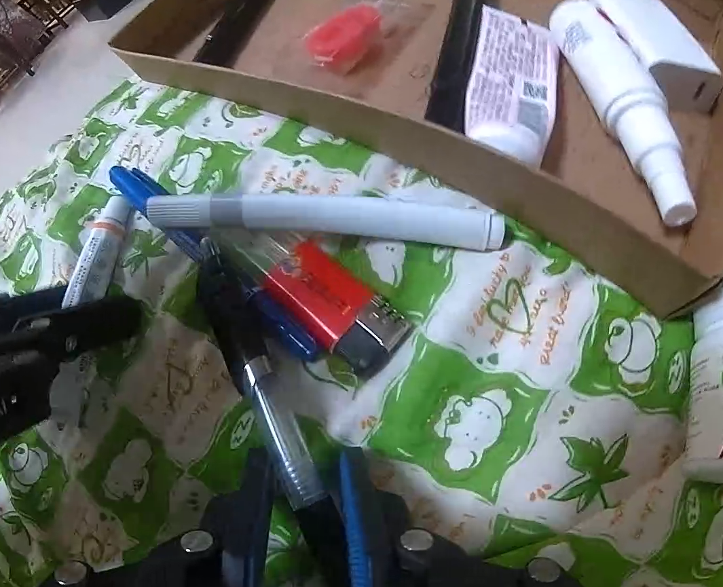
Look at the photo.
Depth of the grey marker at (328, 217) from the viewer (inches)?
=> Approximately 5.3 inches
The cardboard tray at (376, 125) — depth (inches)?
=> Approximately 5.1 inches
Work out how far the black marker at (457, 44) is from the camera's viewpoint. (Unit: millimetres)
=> Approximately 148 millimetres
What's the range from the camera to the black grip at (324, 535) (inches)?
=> Approximately 3.7 inches
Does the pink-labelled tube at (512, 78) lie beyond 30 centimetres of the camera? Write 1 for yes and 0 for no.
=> 0
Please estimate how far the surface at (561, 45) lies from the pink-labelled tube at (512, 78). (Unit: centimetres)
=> Approximately 3.4 centimetres
